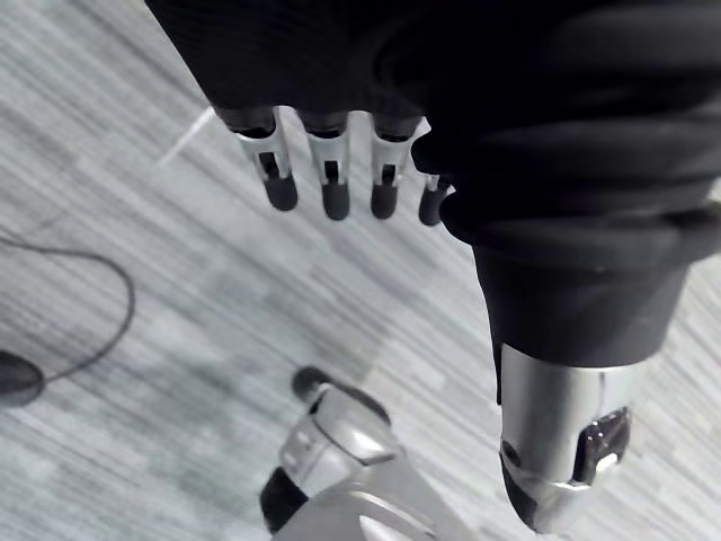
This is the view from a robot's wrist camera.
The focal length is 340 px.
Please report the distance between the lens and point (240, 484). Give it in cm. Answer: roughly 55 centimetres
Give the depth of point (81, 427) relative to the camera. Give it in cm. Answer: roughly 49 centimetres
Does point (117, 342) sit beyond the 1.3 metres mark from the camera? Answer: no
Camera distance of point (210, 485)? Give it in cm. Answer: roughly 53 centimetres
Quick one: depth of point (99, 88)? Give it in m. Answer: roughly 0.52 metres
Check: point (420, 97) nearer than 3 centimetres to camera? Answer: no
